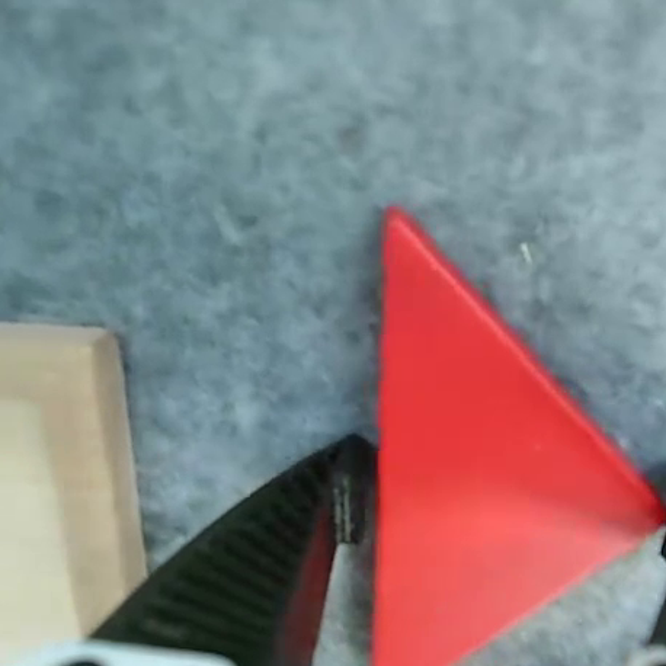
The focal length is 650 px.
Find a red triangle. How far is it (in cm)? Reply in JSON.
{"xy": [511, 500], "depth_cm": 11.2}
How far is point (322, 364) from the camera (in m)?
0.112
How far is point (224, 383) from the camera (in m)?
0.113
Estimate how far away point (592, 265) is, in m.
0.104
